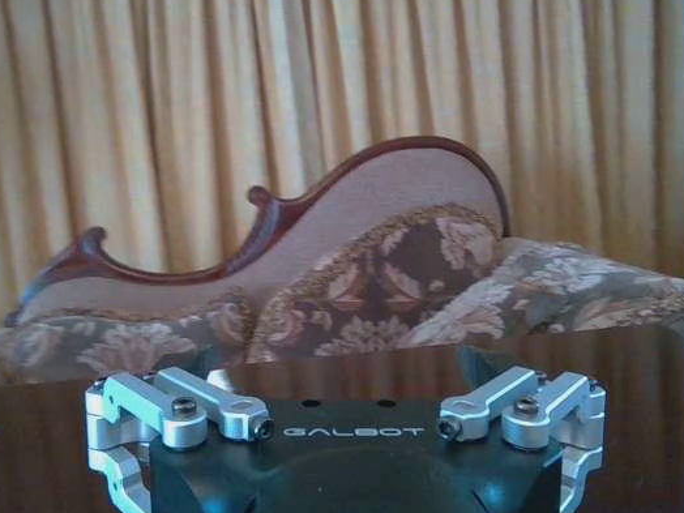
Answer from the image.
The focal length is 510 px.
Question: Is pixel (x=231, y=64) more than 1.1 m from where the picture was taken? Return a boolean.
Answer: True

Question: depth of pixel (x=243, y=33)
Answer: Around 2.08 m

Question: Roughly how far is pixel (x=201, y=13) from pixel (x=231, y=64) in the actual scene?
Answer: Around 0.24 m

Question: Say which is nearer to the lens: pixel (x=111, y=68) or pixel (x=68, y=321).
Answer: Pixel (x=68, y=321)

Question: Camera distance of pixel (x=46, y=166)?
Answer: Around 2.12 m

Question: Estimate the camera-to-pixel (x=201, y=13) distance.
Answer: Around 2.07 m

